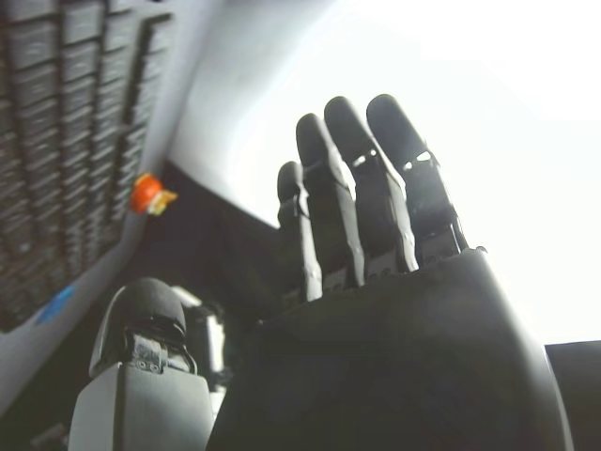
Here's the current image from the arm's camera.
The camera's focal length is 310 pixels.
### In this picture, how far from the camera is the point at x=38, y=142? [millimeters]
142 mm

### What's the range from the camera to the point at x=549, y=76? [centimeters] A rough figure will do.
31 cm

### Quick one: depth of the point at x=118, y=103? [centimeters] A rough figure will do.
17 cm

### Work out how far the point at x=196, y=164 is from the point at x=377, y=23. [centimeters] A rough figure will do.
30 cm

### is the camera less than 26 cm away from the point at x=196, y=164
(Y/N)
N

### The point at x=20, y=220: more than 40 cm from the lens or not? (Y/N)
N

